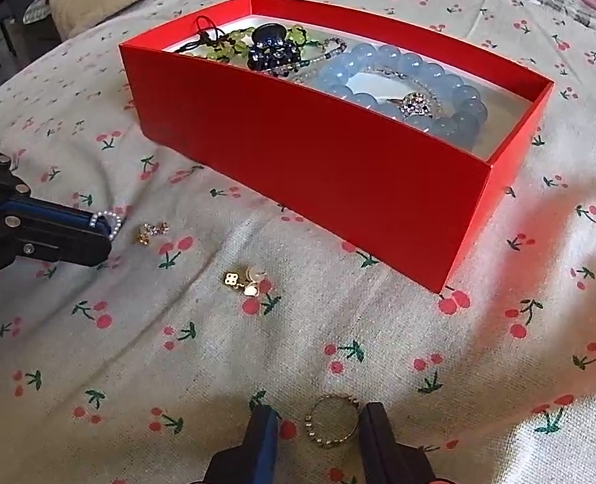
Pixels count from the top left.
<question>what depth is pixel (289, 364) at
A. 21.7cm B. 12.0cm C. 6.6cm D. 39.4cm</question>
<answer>B.</answer>
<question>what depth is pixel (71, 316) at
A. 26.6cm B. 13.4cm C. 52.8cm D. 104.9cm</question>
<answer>B.</answer>
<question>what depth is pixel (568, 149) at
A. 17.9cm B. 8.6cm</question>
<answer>A.</answer>
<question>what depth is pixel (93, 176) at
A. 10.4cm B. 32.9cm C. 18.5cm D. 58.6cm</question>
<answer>C.</answer>
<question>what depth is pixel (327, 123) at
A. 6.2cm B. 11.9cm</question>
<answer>B.</answer>
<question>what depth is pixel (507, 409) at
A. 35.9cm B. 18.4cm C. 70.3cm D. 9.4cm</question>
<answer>D.</answer>
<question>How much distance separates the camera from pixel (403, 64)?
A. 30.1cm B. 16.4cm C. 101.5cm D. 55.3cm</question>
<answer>B.</answer>
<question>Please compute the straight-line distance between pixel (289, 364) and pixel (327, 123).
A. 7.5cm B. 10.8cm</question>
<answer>A.</answer>
